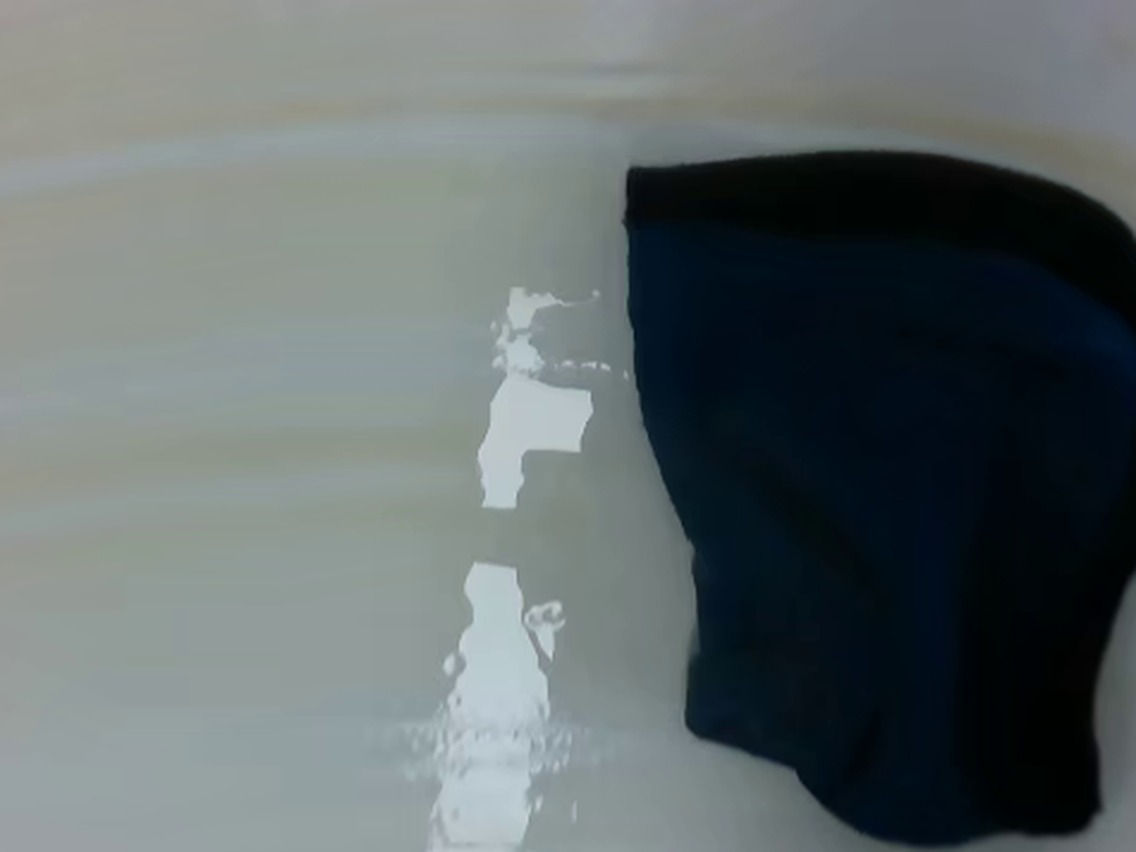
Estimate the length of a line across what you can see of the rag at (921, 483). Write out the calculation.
Actual size ≈ 13.2 cm
Edges: (905, 155), (939, 846)
Size in the image = √((939 − 905)² + (846 − 155)²) = 692 px
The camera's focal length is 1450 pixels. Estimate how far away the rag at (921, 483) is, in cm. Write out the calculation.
Depth = focal length × actual size / size in the image = 1450 × 13.2 / 692 = 27.7 cm
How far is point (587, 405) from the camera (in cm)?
27.8
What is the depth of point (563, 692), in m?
0.291
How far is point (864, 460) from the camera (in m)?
0.271
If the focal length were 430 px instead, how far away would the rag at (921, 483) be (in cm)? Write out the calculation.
Depth = focal length × actual size / size in the image = 430 × 13.2 / 692 = 8.2 cm
